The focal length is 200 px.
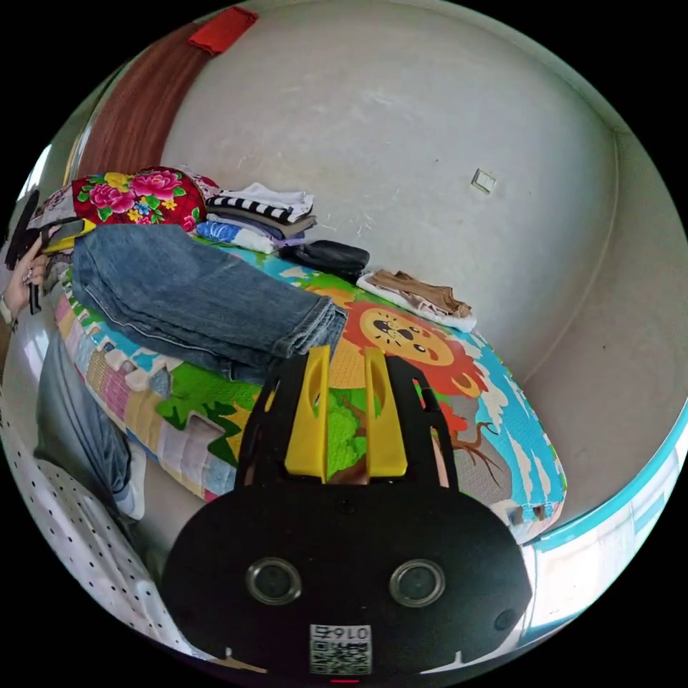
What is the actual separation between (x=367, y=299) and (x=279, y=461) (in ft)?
1.96

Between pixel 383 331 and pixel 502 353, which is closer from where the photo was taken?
pixel 383 331

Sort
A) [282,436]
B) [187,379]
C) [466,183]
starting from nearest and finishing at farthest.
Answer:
[282,436] → [187,379] → [466,183]

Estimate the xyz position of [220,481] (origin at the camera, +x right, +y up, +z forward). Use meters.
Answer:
(-0.118, -0.123, 0.142)

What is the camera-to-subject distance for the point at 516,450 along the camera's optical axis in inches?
10.04

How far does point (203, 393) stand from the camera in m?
0.19

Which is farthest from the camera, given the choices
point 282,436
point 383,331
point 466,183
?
point 466,183

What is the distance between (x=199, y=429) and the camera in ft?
0.52

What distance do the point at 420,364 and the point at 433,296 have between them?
0.46m

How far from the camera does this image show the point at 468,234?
0.83m

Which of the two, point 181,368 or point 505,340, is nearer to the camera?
point 181,368

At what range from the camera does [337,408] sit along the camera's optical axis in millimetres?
231

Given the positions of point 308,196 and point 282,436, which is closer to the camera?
point 282,436

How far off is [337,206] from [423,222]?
424mm

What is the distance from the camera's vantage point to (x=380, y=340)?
0.41m

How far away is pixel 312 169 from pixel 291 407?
1123 mm

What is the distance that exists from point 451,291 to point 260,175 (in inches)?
44.75

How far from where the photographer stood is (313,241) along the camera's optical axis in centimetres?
94.1

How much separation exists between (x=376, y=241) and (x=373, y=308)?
55.4 centimetres

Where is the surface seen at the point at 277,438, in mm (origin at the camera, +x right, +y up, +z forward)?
(-25, -33, 67)

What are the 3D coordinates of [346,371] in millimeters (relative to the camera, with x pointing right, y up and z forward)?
(-1, -33, 288)

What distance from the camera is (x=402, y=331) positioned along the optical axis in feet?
1.61

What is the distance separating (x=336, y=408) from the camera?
23.1 cm
